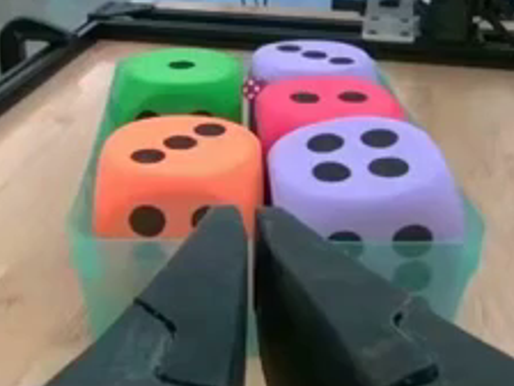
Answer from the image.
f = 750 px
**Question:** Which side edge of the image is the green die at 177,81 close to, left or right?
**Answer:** Left.

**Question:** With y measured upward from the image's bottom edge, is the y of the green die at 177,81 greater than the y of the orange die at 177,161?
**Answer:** Yes.

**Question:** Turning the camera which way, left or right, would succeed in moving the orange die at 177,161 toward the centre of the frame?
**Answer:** Left.

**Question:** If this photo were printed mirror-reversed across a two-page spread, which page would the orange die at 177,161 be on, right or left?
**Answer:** Right.

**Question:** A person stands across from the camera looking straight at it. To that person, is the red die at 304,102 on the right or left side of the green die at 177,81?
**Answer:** Left.

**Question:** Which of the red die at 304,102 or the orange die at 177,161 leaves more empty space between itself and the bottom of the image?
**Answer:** The red die.

